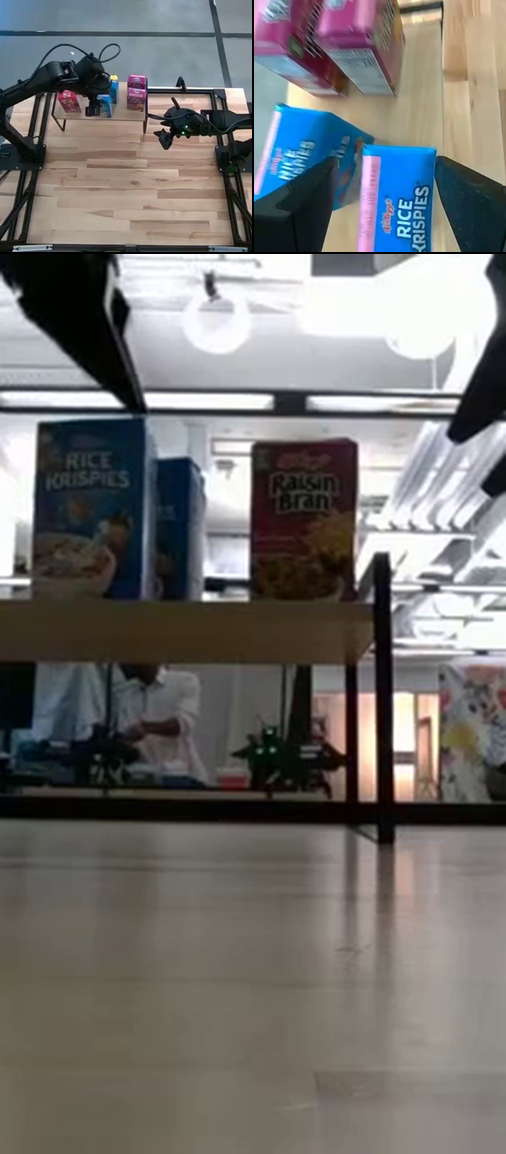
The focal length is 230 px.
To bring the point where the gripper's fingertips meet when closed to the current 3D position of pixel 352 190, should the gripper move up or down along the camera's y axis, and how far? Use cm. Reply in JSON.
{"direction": "down", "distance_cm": 4.2}

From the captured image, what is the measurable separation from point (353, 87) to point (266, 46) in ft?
0.41

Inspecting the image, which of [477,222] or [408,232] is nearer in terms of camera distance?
[477,222]

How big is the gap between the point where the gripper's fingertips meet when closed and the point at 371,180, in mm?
18

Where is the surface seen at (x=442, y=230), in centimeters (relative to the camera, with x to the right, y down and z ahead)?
(6.1, 10.4, 22.6)

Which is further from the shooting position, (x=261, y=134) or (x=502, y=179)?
(x=261, y=134)

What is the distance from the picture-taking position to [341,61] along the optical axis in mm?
180

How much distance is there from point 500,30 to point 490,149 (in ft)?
0.66

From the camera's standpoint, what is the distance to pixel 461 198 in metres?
0.08

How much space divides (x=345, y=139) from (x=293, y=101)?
0.15 m

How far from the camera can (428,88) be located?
0.25 m

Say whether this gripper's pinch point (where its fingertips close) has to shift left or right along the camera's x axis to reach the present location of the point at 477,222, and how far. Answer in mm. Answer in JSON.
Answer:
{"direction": "right", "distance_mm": 27}

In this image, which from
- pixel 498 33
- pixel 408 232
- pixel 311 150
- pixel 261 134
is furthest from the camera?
pixel 261 134

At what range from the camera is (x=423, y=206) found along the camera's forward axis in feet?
0.38

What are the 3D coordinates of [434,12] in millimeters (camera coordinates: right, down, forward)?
(60, -125, 254)

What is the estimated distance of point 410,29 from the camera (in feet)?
0.88

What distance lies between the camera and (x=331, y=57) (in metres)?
0.17

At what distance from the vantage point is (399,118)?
25.4cm

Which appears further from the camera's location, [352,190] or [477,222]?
[352,190]

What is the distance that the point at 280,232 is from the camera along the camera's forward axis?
5.0cm

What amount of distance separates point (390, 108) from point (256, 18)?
0.15 meters

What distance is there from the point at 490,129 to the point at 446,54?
0.484ft

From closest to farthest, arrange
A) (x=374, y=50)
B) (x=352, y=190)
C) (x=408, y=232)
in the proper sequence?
(x=408, y=232) < (x=374, y=50) < (x=352, y=190)

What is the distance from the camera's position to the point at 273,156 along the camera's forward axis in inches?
5.43

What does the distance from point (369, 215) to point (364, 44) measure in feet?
0.36

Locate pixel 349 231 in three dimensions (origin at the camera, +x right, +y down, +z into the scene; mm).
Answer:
(-34, 115, 245)

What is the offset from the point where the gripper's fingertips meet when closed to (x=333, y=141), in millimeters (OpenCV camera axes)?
(-37, -10, 47)
